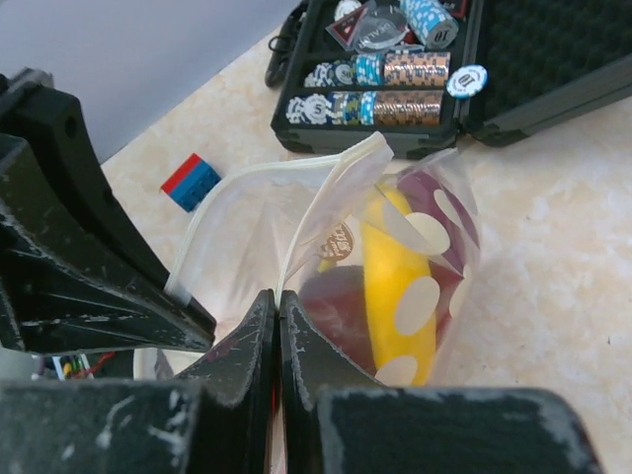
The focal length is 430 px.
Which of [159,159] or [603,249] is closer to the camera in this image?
[603,249]

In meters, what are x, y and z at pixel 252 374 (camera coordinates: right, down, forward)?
(-0.012, 0.025, 0.078)

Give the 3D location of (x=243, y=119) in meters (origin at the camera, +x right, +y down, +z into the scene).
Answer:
(-0.102, -0.163, 0.591)

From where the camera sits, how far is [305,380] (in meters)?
0.075

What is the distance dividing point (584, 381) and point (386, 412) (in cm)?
42.1

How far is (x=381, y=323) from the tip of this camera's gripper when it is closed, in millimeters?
93

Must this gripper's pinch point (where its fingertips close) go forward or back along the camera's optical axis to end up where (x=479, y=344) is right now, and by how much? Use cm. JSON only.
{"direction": "forward", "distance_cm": 25.6}

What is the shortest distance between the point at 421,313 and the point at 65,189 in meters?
0.186

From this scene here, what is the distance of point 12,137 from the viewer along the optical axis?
0.121m

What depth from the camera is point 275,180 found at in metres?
0.170

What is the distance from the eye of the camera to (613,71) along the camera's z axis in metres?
0.320

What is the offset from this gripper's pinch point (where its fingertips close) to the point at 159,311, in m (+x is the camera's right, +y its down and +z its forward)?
(-0.052, 0.009, 0.024)

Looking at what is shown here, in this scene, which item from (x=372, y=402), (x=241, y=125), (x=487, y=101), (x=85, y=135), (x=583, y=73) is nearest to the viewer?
(x=372, y=402)

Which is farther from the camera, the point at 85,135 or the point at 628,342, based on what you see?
the point at 628,342

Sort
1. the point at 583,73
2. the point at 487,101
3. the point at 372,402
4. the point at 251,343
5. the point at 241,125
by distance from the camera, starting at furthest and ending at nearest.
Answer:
the point at 241,125 > the point at 487,101 > the point at 583,73 > the point at 251,343 > the point at 372,402

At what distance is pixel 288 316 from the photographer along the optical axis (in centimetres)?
11.7

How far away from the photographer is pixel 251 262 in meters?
0.196

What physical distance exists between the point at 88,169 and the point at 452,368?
358 mm

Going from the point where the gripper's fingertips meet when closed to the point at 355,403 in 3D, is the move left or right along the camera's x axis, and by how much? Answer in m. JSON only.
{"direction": "right", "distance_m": 0.016}

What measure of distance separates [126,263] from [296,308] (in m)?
0.083

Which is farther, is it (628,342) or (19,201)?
(628,342)

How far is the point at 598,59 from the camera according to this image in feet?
1.146

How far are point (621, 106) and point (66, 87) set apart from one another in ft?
2.254

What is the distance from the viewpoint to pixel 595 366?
0.375 m

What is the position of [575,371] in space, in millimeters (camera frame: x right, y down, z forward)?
(223, 116, 377)

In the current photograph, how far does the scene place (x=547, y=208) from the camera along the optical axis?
1.438 ft

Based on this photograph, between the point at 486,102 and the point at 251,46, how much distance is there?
0.427 meters
